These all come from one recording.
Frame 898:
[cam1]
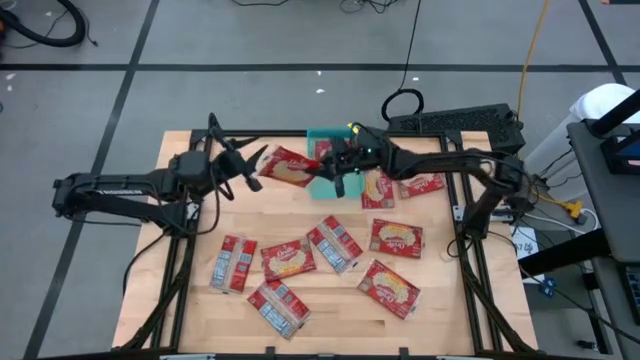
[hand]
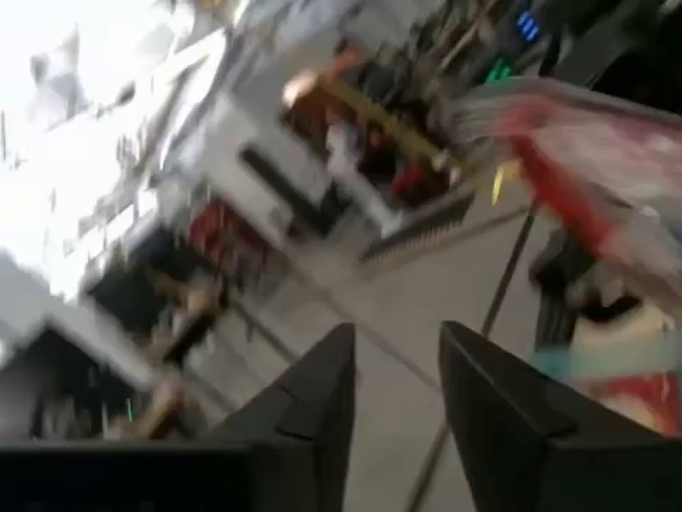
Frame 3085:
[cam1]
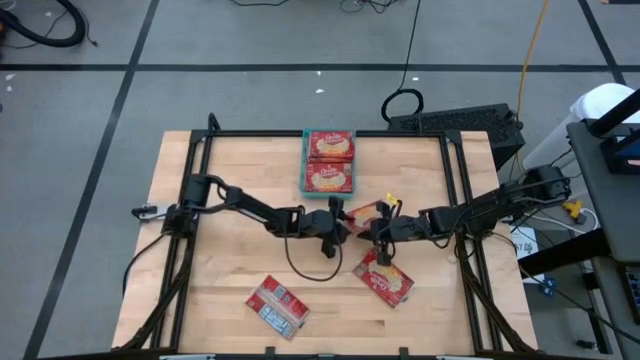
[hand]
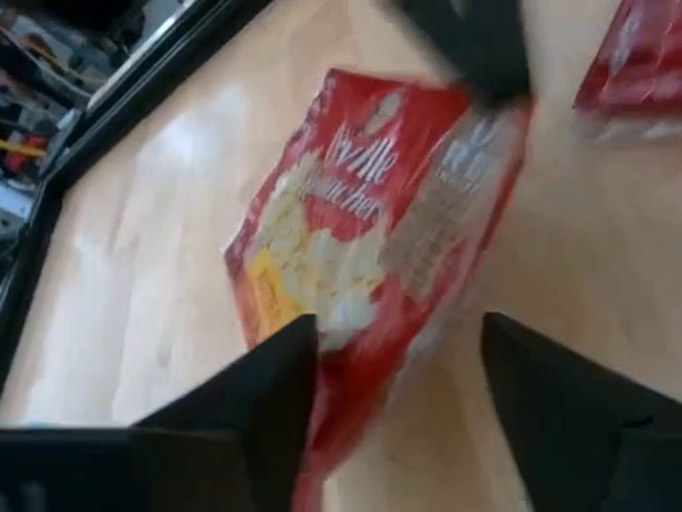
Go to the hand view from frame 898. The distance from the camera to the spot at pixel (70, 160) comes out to 4.0 meters.
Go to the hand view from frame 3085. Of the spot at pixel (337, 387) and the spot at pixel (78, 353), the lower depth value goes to the spot at pixel (337, 387).
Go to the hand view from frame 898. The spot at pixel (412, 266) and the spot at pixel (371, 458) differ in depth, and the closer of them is the spot at pixel (371, 458).
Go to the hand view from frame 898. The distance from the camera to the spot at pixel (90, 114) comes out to 4.1 meters.
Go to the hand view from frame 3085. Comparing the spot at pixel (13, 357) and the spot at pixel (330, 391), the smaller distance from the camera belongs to the spot at pixel (330, 391).
